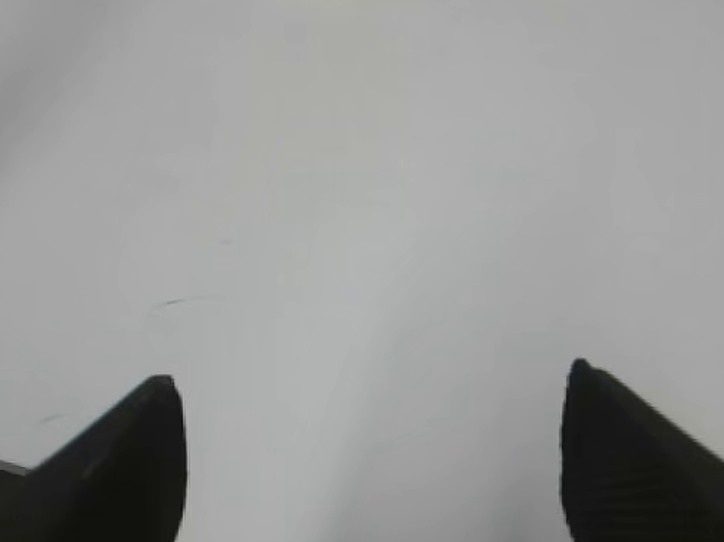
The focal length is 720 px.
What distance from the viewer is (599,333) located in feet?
1.220

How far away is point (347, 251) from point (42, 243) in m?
0.164

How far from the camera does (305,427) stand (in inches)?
13.30

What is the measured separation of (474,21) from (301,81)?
141 millimetres

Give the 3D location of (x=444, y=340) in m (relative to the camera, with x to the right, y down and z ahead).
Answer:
(0.042, 0.036, 0.367)

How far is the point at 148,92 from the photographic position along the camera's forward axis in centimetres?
47.0

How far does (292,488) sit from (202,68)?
0.293 metres

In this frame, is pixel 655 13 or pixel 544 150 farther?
pixel 655 13

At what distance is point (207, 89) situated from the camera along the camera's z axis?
474mm

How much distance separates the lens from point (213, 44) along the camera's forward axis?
500mm

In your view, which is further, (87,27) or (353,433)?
(87,27)

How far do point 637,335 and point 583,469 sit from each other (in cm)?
28.2

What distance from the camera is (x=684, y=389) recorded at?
0.354 metres

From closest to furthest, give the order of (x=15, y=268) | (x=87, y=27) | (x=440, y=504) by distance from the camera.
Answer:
(x=440, y=504)
(x=15, y=268)
(x=87, y=27)

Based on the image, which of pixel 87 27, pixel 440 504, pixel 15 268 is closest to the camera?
pixel 440 504

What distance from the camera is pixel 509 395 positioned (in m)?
0.350

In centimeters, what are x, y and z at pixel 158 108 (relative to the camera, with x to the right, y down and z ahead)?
(-12.8, -10.3, 46.1)

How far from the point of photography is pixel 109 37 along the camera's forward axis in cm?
50.1

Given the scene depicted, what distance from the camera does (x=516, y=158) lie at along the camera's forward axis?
445 millimetres

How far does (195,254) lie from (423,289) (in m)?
0.125

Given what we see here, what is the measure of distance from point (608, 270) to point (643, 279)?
0.063 feet

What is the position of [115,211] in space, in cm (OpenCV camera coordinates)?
(-13.8, -3.4, 41.1)

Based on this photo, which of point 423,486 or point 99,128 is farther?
point 99,128
